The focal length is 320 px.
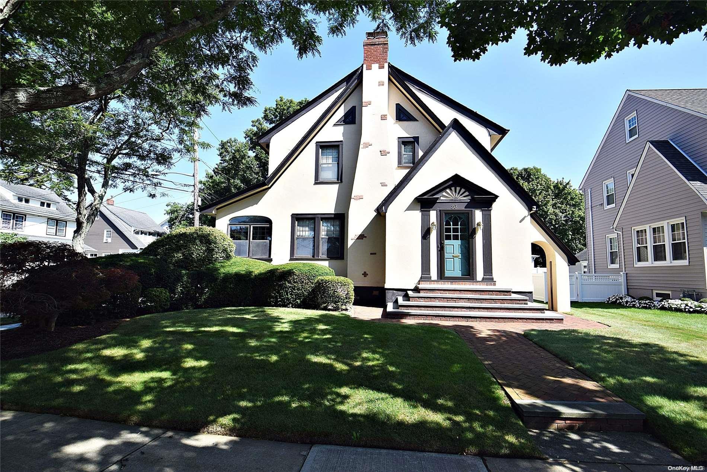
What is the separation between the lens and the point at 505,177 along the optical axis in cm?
1136

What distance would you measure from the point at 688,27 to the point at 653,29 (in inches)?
17.7

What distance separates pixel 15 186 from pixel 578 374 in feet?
140

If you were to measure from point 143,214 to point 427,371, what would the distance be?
51825 millimetres

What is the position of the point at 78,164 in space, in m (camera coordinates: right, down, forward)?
(-13.44, -3.49, 15.50)

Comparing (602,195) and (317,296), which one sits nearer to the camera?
(317,296)

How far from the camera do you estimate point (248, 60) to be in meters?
8.34

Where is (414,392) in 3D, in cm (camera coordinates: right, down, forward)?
(81, 209, 422)

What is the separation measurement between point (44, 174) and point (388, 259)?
17.4 m

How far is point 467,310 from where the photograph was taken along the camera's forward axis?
9805 mm

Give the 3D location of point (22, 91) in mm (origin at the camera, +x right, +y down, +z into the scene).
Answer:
(-4748, -2073, 4559)

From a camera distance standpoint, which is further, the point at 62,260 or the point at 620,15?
the point at 62,260

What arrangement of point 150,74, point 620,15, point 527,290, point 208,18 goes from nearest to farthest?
point 620,15, point 208,18, point 150,74, point 527,290

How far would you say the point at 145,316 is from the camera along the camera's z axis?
8.12m

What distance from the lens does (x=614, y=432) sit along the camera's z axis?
3713 millimetres

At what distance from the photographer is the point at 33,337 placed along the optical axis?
616 cm

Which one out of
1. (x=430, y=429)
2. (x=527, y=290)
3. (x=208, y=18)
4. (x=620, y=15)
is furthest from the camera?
(x=527, y=290)

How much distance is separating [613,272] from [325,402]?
20447 mm

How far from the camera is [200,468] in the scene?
278cm

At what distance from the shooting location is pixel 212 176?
32.0 meters

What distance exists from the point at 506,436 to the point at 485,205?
9064mm

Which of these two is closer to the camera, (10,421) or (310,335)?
(10,421)

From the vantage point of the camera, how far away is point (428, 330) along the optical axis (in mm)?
7504
